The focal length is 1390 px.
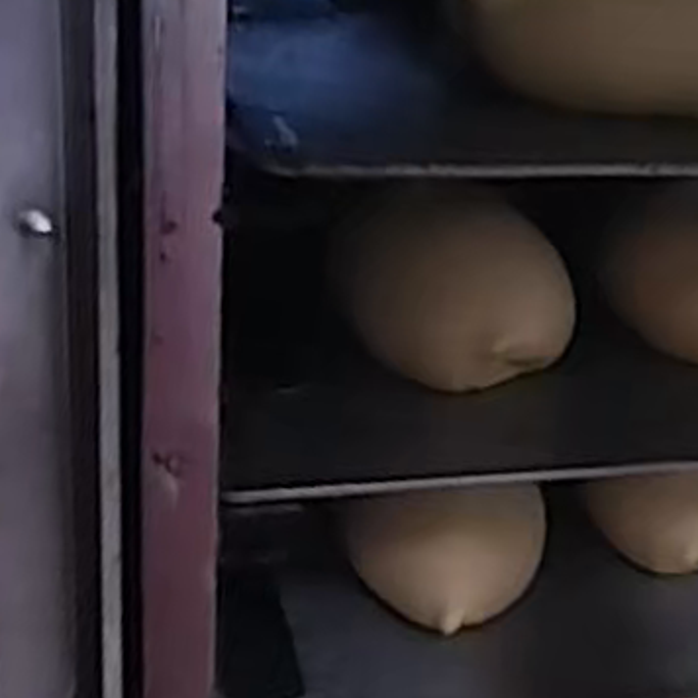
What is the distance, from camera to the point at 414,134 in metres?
0.720

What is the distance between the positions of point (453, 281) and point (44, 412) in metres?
0.257

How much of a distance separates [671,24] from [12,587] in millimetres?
393

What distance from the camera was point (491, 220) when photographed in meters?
0.704

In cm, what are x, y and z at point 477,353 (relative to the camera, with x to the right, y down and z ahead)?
(6.1, 0.2, 66.5)

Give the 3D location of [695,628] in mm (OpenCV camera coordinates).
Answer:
(189, 152, 757)

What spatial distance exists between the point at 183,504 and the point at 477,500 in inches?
11.21

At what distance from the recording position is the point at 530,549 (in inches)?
30.07

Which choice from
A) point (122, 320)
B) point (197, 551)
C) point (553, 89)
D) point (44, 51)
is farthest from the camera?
point (553, 89)

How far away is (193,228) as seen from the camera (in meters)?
0.477

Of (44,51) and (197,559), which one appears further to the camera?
(197,559)

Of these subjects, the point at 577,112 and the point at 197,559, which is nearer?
the point at 197,559

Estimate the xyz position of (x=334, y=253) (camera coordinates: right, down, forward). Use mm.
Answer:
(-7, -47, 695)

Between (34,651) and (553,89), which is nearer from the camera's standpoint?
(34,651)

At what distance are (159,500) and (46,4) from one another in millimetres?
185

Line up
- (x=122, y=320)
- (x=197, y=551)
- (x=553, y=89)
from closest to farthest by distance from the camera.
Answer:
(x=122, y=320) → (x=197, y=551) → (x=553, y=89)

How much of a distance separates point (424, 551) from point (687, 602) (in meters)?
0.156

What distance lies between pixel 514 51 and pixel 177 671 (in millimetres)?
323

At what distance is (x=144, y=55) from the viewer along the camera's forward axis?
17.68 inches

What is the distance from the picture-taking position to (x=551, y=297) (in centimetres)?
69.5

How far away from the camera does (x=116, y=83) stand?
1.463 feet

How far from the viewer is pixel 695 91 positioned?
0.666m

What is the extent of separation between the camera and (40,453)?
492 millimetres
